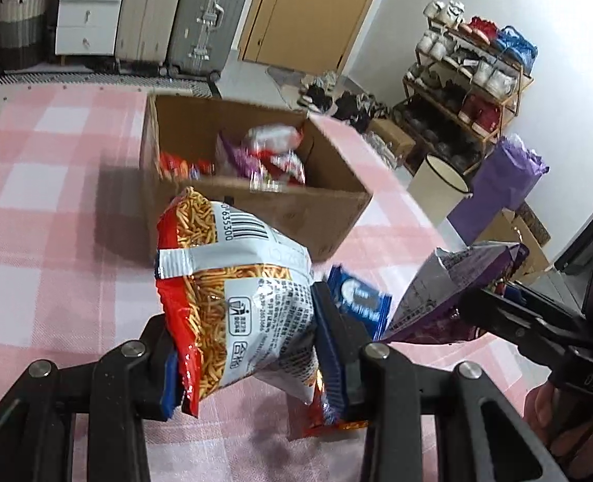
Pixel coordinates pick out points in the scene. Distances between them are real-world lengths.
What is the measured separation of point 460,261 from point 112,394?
0.190 m

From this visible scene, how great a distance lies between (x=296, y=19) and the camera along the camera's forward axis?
7.583 feet

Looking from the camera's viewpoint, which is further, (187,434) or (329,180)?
(329,180)

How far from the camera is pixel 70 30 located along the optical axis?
3.791 ft

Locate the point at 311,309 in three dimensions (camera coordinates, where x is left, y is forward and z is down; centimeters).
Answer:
(-0.6, 11.1, 2.4)

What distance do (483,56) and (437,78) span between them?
40.1 centimetres

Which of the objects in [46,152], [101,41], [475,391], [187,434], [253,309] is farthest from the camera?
[101,41]

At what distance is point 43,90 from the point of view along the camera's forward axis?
0.393 metres

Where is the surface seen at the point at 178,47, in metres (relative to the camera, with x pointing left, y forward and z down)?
(0.659, 1.529, -1.111)

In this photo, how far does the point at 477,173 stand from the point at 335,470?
5.905 feet

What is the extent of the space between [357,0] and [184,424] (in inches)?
128.49

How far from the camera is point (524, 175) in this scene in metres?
1.328

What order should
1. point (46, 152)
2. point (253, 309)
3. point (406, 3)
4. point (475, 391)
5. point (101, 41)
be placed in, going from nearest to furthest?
point (475, 391), point (253, 309), point (46, 152), point (101, 41), point (406, 3)

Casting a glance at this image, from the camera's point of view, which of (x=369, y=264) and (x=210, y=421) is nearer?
(x=210, y=421)

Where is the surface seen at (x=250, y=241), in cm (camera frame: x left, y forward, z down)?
(1.5, 10.9, 0.0)

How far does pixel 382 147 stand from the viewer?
1.788 meters

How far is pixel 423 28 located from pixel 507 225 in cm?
179.5

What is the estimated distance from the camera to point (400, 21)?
2294 millimetres

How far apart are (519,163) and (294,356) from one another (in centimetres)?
174.0

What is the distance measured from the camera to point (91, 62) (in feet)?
4.518

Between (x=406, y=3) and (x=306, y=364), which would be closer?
(x=306, y=364)

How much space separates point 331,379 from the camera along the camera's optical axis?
0.086 metres

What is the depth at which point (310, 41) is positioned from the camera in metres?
2.547
